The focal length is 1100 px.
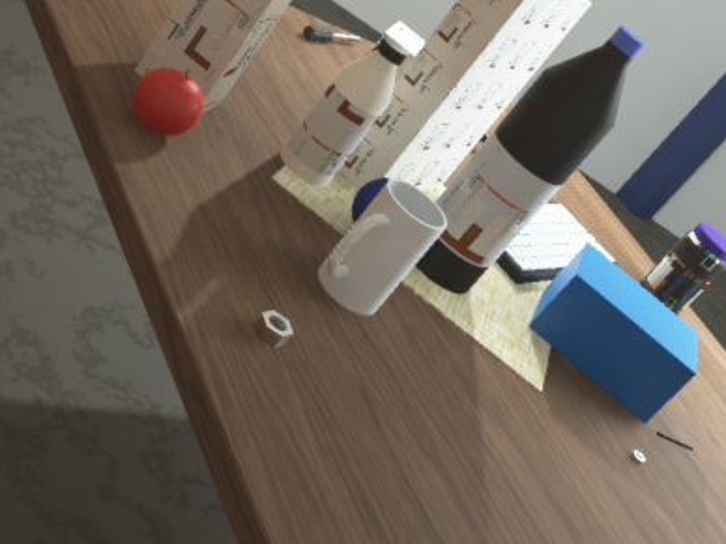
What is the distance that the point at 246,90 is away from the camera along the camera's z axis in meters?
1.207

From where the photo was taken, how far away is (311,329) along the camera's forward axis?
91.8 centimetres

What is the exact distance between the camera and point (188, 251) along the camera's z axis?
2.926 ft

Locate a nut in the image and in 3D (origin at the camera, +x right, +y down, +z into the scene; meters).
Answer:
(274, 329), at (-0.069, 0.045, 0.856)

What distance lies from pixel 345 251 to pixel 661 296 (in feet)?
2.345

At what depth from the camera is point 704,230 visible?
4.825ft

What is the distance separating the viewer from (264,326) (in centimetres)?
85.6

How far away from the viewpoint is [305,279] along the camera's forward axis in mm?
975

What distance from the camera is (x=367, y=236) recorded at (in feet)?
3.133

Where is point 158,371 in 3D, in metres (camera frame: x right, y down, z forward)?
(-0.347, 0.168, 1.888)

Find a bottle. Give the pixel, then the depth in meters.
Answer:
[526, 161], 1.058 meters

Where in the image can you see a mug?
(382, 247)

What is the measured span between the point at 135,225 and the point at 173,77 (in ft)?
0.556

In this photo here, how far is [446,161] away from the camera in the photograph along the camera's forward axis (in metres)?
1.281

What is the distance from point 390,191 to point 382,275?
7.5cm

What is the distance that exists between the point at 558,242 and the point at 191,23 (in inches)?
23.11

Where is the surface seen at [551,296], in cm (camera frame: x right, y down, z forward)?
(20.6, 2.6, 120.2)
